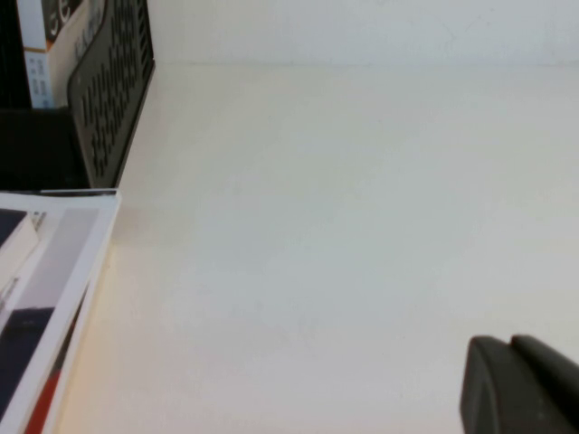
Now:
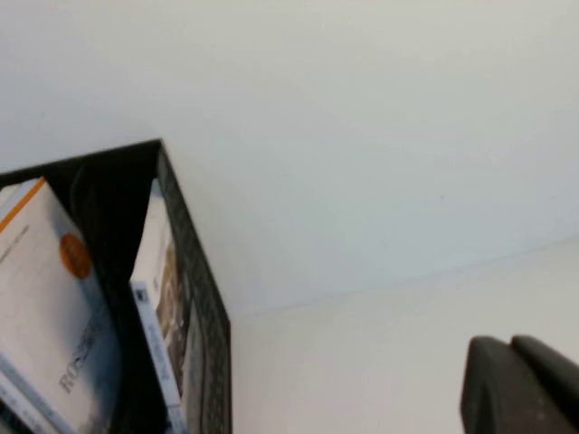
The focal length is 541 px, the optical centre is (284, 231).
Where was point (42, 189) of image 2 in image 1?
out of view
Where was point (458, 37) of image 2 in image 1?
out of view
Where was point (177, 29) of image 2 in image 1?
out of view
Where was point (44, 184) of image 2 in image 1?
out of view
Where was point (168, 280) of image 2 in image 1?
out of view
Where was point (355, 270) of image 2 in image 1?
[331, 34]
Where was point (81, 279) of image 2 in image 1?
out of view
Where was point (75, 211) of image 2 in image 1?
out of view
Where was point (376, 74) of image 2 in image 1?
out of view
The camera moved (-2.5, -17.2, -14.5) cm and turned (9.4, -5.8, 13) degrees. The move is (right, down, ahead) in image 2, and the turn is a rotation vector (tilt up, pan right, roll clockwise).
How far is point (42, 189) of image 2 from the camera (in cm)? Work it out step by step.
In image 1: out of view, so can't triangulate
Depth by eye ≈ 57.2 cm
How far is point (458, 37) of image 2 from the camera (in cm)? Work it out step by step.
In image 1: out of view, so can't triangulate
Depth by eye ≈ 56.3 cm
